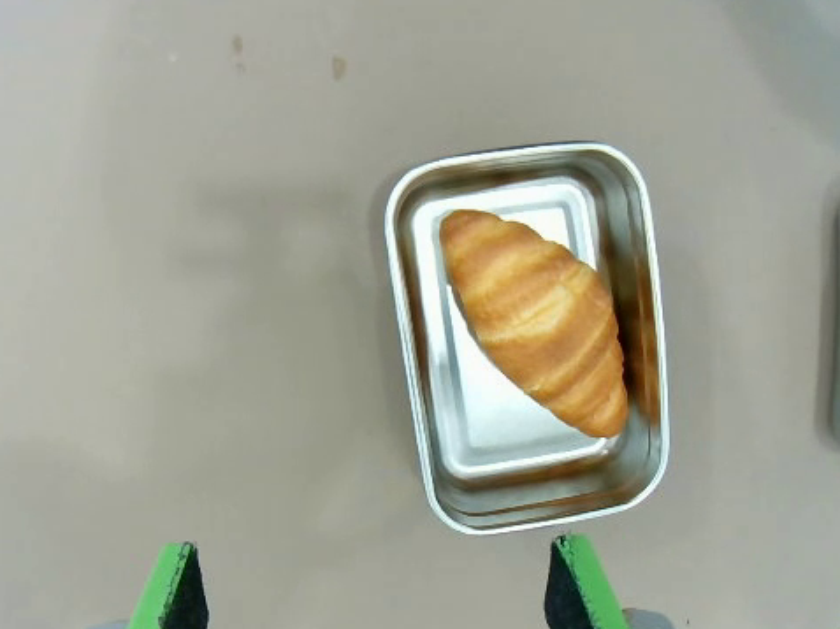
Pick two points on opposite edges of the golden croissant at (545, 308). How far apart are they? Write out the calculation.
Physical size ≈ 6.8 cm
Opposite edges: (498, 368), (582, 262)
Apparent size = √((582 - 498)² + (368 - 262)²) = 135 px
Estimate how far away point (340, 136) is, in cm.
32.7
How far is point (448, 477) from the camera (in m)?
0.359
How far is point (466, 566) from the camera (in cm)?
37.8
